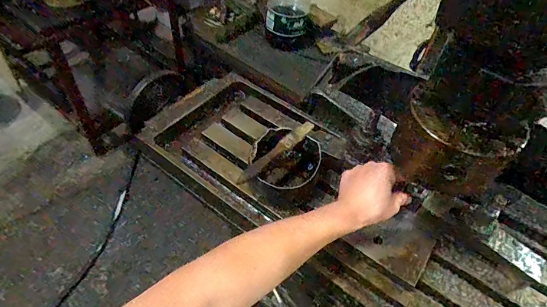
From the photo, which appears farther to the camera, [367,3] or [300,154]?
[367,3]

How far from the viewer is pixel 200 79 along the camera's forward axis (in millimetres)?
720

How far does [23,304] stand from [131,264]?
0.13 meters

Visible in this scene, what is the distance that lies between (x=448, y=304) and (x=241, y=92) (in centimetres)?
50.3

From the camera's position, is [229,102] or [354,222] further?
[229,102]

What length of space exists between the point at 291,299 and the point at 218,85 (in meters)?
0.42

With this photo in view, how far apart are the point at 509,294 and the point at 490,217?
107mm

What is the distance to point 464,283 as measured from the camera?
0.47 meters

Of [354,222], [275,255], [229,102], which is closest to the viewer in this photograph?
[275,255]

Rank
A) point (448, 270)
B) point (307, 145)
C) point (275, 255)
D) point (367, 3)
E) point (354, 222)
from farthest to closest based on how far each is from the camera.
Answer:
point (367, 3)
point (307, 145)
point (448, 270)
point (354, 222)
point (275, 255)

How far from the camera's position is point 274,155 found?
0.52 m

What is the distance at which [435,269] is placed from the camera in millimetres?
479

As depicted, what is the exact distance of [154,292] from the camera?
28.3 cm

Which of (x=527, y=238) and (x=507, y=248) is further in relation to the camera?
(x=527, y=238)

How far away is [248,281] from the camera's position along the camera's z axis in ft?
1.07

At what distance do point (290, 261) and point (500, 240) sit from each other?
0.29 m

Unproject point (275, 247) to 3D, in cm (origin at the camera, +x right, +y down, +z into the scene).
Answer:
(0.2, 9.2, 35.1)

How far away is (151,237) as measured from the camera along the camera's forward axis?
0.51 meters

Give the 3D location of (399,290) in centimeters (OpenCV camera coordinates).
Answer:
(16.1, 17.6, 45.8)

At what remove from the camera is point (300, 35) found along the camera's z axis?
145.0cm

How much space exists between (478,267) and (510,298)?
5.1 centimetres

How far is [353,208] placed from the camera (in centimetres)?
43.4

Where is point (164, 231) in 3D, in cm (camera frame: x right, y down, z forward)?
(-16.2, 11.6, 53.1)
